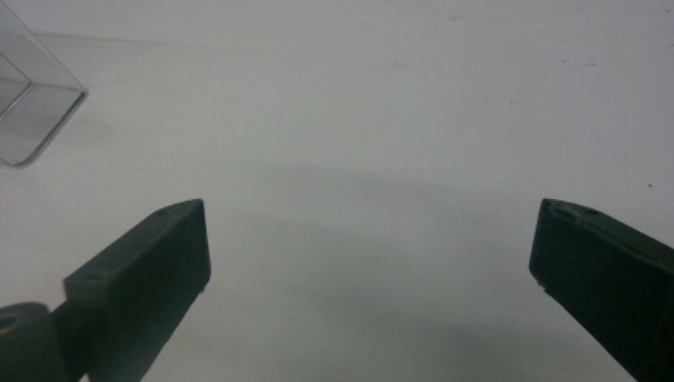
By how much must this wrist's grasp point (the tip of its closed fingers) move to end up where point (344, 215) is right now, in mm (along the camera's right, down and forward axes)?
(-6, 4, 36)

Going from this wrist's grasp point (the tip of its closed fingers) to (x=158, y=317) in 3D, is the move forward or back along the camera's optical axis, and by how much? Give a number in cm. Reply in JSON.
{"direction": "back", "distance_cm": 4.2}

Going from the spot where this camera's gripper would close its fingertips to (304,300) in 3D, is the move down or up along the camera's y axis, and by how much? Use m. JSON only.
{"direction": "down", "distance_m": 0.035}

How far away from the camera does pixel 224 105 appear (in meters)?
0.193

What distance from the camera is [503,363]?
0.113 meters

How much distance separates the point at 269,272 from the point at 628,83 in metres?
0.192

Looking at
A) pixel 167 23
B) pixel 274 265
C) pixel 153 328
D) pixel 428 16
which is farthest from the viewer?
pixel 167 23

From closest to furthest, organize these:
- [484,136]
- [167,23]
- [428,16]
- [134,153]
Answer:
[484,136] < [134,153] < [428,16] < [167,23]

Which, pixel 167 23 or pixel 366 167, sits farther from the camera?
pixel 167 23

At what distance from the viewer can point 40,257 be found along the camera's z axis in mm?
155

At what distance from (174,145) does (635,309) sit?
7.47 inches

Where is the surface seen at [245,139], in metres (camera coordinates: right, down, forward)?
(-0.047, -0.026, 0.178)

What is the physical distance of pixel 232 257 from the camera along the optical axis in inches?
5.68

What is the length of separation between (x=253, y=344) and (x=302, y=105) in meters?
0.119

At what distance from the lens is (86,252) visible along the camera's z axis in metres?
0.154

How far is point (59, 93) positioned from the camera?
0.214 metres

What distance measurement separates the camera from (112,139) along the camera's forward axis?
190mm

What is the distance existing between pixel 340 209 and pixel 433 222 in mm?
39

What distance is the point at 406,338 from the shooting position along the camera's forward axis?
0.395ft

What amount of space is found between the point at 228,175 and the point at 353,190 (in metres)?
0.062

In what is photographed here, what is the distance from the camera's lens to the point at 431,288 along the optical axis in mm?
128

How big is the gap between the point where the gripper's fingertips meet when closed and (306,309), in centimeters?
4.6

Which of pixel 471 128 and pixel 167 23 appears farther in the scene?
pixel 167 23

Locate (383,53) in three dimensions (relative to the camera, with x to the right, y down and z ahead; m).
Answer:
(0.028, -0.080, 0.200)

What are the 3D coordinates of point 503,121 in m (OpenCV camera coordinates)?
(0.080, -0.033, 0.165)

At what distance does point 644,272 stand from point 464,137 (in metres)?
0.108

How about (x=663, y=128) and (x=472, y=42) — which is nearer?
(x=663, y=128)
